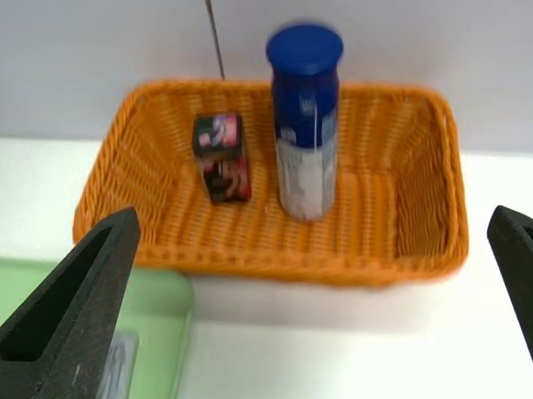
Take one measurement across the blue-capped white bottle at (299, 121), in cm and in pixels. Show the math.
Real span: about 4.4 cm
Edge pixels: (274, 121), (336, 121)
Span in pixels = 336 - 274 = 62 px
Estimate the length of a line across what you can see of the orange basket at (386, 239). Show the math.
Real span: about 29.6 cm
Edge pixels: (88, 178), (462, 187)
Span in pixels = sqrt((462 - 88)^2 + (187 - 178)^2) = 374 px
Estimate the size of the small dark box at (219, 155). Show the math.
Real span: about 8.0 cm
Edge pixels: (214, 115), (226, 200)
Span in pixels = sqrt((226 - 214)^2 + (200 - 115)^2) = 86 px
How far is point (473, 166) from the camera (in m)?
0.47
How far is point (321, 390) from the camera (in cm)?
35.6
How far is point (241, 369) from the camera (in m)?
0.37
